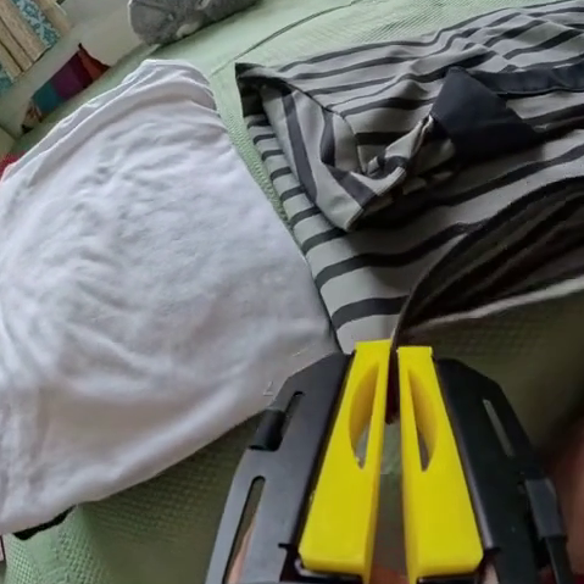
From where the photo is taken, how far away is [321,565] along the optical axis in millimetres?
53

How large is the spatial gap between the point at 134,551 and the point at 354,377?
0.822ft

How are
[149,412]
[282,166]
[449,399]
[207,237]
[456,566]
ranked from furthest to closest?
[282,166], [207,237], [149,412], [449,399], [456,566]

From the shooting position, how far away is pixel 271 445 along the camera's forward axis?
0.272 feet

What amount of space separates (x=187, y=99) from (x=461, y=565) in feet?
1.179

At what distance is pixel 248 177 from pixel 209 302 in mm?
107

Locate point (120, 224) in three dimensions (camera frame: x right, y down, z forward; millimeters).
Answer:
(-118, -48, 225)

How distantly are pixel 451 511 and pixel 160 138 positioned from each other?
0.307m

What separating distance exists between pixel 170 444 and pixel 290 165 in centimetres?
22.4

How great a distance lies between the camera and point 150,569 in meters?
0.207

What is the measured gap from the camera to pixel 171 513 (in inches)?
8.34

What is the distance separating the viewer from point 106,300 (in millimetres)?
202

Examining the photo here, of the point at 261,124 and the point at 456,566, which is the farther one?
the point at 261,124

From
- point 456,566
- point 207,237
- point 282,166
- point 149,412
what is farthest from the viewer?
point 282,166

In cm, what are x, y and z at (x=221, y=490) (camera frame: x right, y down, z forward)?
(-5.5, 12.9, 20.8)

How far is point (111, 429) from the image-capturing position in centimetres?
17.8

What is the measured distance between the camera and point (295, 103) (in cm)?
30.1

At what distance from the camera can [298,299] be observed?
0.693 ft

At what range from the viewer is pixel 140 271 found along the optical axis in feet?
0.695

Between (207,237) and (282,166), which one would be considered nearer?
(207,237)

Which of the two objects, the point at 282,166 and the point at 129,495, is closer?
the point at 129,495

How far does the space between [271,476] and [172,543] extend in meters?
0.210

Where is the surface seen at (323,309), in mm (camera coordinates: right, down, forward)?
(20, 10, 216)
